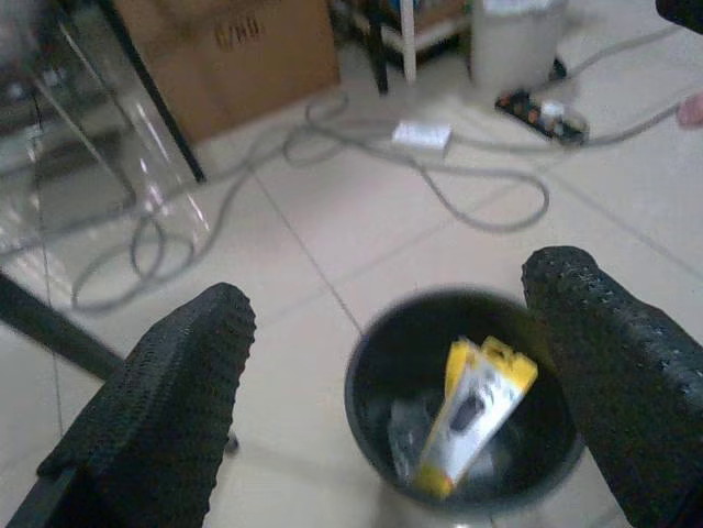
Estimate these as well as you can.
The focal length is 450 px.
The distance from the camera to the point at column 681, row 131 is 102.5 cm.
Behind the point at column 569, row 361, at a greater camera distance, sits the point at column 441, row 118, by 109.4 cm.
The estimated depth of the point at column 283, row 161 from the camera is 116.2 cm.
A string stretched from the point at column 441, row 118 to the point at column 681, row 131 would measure 55.1 cm.
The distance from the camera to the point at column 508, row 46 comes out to 109.6 cm.
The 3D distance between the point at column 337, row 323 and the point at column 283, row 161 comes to 51.3 cm.
